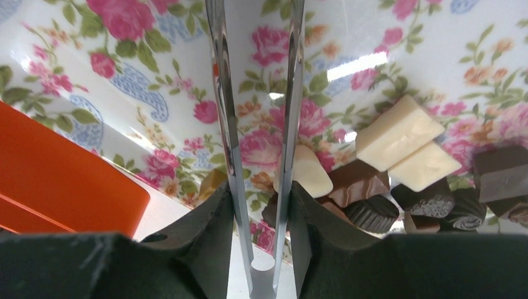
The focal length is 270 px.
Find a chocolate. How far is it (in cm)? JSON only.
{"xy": [499, 164], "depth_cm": 14.0}
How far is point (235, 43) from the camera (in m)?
0.117
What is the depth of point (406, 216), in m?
0.191
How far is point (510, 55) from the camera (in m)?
0.113
